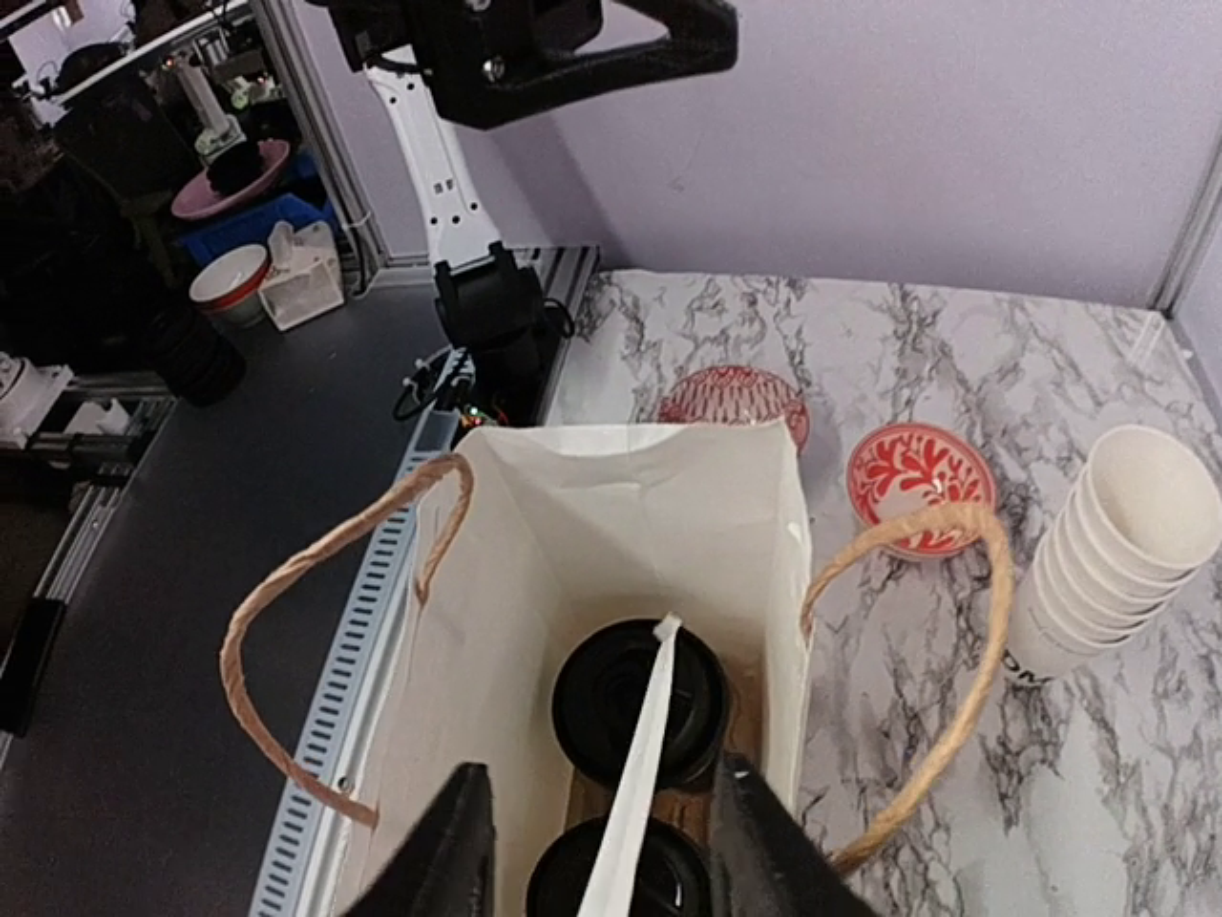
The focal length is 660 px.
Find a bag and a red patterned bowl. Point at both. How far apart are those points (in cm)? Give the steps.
Bag: pixel (558, 533), depth ≈ 28.3 cm
Red patterned bowl: pixel (739, 396), depth ≈ 53.6 cm
Difference across the image ≈ 15.8 cm
Depth difference = 53.6 − 28.3 = 25.3 cm
Distance = √(difference across the image² + depth difference²) = √(15.8² + 25.3²) = 29.8 cm
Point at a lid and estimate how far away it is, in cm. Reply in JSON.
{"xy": [604, 677], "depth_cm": 31.6}
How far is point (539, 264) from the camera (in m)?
0.76
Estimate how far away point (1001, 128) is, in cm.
52.9
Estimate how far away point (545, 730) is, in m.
0.31
